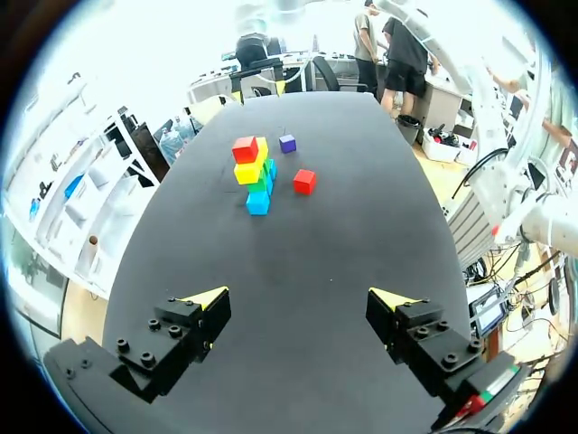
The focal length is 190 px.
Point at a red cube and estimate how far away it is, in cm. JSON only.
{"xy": [305, 178], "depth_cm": 32.6}
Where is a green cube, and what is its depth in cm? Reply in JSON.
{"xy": [259, 185], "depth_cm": 30.6}
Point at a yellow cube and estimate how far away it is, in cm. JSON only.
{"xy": [247, 172], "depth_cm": 26.9}
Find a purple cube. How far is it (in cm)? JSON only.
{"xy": [287, 144], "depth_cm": 41.2}
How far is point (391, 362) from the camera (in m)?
0.170
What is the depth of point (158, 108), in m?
1.645
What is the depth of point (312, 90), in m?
2.185
